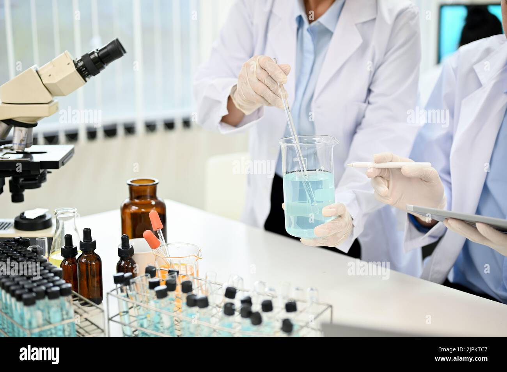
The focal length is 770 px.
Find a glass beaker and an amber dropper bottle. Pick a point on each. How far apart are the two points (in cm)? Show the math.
Glass beaker: pixel (307, 184), depth ≈ 122.4 cm
Amber dropper bottle: pixel (89, 269), depth ≈ 122.2 cm
Difference across the image ≈ 37.2 cm
Depth difference = 122.4 - 122.2 = 0.2 cm
Distance = sqrt(difference across the image^2 + depth difference^2) = sqrt(37.2^2 + 0.2^2) = 37.2 cm
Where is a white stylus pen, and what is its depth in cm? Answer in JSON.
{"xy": [386, 165], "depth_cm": 128.2}
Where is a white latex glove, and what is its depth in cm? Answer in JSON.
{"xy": [406, 184], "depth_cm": 140.0}
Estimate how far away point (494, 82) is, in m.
1.51
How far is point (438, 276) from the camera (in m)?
1.52
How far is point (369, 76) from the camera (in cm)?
160.8
